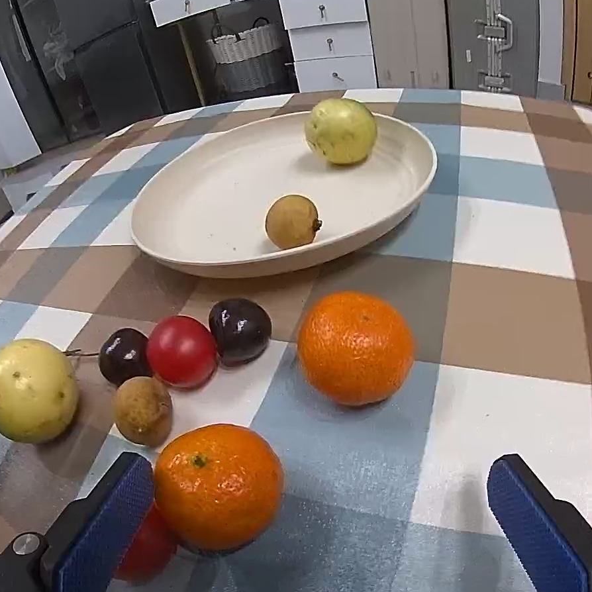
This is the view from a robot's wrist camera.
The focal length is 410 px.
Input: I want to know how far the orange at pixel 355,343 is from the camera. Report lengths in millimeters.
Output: 142 mm.
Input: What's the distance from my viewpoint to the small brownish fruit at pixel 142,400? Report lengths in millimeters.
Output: 154 mm.
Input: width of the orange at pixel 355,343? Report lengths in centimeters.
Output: 4.4 cm.
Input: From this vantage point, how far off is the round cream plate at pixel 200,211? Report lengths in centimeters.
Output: 28.1 cm.
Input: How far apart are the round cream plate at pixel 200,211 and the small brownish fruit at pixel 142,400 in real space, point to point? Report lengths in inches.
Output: 6.9 in.
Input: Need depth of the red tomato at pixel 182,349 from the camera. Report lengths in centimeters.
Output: 16.7 cm.
